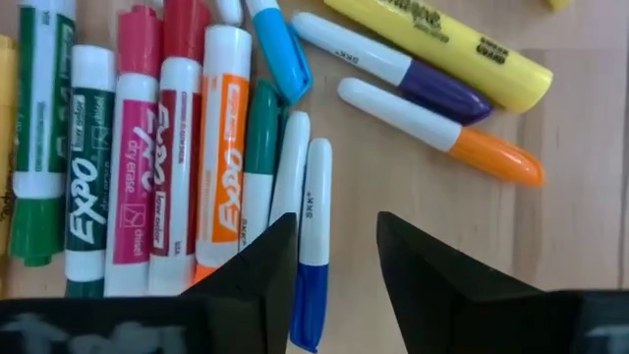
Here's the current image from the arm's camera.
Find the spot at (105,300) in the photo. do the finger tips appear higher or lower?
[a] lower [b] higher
b
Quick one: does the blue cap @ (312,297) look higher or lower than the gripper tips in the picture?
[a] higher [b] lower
b
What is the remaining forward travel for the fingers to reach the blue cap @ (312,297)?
0.9 cm
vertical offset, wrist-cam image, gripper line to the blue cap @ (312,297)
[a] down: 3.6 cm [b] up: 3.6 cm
a
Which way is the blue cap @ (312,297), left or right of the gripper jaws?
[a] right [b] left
b
